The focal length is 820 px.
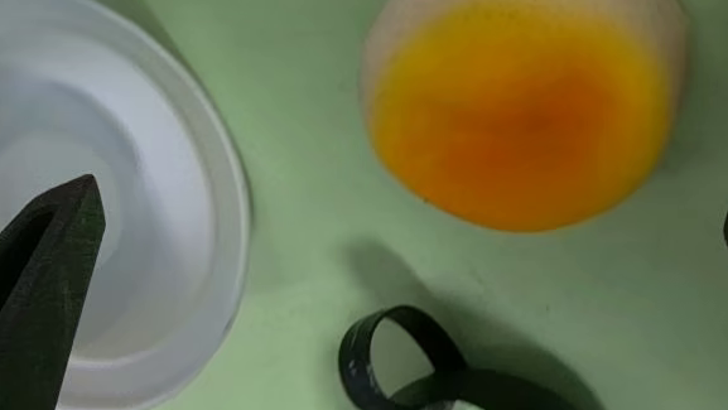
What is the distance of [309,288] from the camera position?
0.244 metres

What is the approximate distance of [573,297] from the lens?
0.671 ft

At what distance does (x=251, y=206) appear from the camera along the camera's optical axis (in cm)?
24.2

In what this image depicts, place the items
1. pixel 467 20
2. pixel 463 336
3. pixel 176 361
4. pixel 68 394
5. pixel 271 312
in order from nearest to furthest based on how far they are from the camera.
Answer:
pixel 467 20 → pixel 68 394 → pixel 176 361 → pixel 463 336 → pixel 271 312

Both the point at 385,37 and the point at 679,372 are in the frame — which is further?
the point at 679,372

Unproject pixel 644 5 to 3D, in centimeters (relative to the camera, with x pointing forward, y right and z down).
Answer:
(15.2, 5.1, -3.6)

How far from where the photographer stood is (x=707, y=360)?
0.195 metres

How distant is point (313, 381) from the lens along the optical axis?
0.854 feet

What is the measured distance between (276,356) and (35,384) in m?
0.173

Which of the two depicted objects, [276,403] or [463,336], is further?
[276,403]

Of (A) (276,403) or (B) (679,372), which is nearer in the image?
(B) (679,372)

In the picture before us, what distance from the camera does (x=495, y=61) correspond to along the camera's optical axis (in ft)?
0.505

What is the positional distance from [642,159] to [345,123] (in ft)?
0.277

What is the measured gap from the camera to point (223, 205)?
22.9 cm

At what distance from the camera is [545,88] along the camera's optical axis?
0.152 metres

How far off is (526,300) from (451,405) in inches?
1.38

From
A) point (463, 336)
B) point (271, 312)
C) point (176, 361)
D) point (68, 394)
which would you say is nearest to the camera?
point (68, 394)

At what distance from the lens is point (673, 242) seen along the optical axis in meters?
0.188

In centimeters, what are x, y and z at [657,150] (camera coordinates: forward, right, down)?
(15.5, 5.5, -1.0)

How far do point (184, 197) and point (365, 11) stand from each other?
0.070 metres

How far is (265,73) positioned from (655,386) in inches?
5.07

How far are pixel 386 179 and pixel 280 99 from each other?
3.6 centimetres

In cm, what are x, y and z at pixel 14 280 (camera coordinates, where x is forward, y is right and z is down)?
(9.6, -4.2, 0.9)
